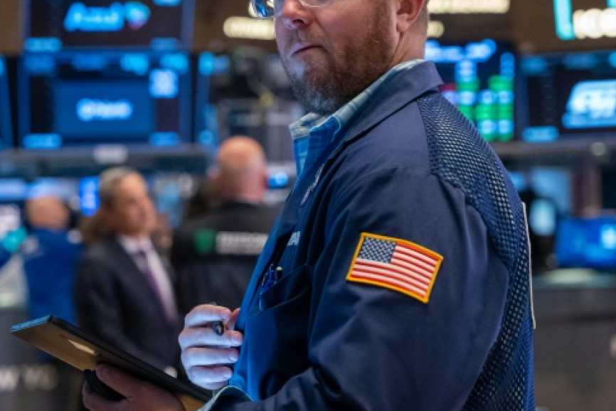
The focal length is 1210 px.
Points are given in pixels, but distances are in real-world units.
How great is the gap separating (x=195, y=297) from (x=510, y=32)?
3402mm

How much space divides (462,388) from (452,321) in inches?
3.8

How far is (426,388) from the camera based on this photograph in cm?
155

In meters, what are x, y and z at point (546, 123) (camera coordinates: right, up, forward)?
(1.50, 0.52, 7.61)

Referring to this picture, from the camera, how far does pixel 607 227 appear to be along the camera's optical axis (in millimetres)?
7877

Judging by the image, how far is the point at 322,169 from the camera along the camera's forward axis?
182 cm

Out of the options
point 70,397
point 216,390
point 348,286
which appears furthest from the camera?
point 70,397

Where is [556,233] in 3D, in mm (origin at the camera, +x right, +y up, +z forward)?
(1713, -194, 8327)

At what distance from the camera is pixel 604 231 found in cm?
788

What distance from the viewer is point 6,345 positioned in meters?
7.20

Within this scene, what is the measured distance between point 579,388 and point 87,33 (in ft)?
12.7

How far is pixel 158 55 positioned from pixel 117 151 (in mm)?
619

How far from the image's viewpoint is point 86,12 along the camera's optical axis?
701cm

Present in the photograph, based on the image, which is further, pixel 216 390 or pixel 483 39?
pixel 483 39

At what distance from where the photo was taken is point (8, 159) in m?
7.19

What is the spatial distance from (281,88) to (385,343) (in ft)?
18.8

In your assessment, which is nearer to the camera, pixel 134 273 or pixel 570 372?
pixel 134 273

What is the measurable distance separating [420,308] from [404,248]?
3.3 inches

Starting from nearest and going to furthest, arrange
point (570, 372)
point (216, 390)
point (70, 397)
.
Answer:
point (216, 390), point (70, 397), point (570, 372)

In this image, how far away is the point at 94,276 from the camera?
5.38m

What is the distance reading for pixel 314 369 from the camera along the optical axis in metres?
1.57

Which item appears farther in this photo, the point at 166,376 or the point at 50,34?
the point at 50,34

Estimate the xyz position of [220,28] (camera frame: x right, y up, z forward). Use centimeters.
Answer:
(-52, 106, 720)
